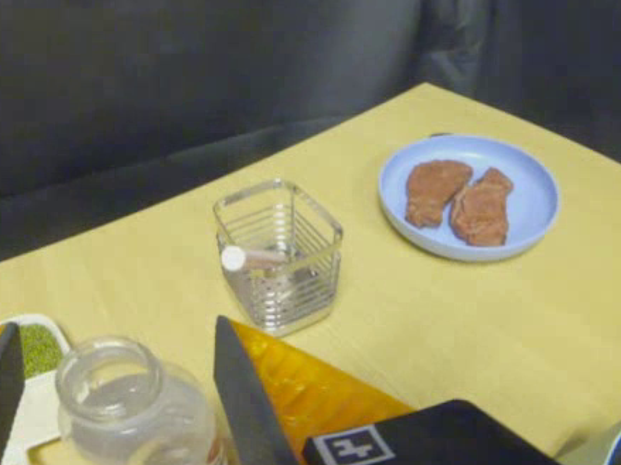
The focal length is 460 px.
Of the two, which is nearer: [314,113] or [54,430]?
[54,430]

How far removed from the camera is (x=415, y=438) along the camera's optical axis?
0.088 meters

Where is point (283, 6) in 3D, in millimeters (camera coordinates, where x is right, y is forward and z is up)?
(-17, 620, 379)

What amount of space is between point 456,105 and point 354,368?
1.772 ft

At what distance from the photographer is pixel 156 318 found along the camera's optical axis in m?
0.397

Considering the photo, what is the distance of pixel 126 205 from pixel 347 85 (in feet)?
1.443

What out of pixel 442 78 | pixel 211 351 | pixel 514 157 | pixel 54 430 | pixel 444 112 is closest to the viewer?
pixel 54 430

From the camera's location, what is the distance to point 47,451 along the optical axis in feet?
0.916

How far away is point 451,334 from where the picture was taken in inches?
15.68

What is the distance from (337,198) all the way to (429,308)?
0.188 meters

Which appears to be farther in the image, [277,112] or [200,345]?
[277,112]

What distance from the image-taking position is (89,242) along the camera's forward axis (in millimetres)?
467

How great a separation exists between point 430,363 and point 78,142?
519mm

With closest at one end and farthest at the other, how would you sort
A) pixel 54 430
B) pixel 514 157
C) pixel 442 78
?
pixel 54 430 → pixel 514 157 → pixel 442 78

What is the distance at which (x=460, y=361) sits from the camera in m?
0.377

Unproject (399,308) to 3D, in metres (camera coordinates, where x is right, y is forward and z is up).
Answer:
(0.086, 0.419, -0.080)

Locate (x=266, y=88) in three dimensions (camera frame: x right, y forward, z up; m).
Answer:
(-0.059, 0.680, 0.250)

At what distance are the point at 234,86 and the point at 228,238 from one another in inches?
15.53

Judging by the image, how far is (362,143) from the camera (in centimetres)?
62.5

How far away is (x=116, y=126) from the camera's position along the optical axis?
567 mm

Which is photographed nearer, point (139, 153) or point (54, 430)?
point (54, 430)

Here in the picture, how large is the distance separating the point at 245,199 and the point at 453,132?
0.411 meters

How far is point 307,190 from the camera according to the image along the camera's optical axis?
54.2 cm
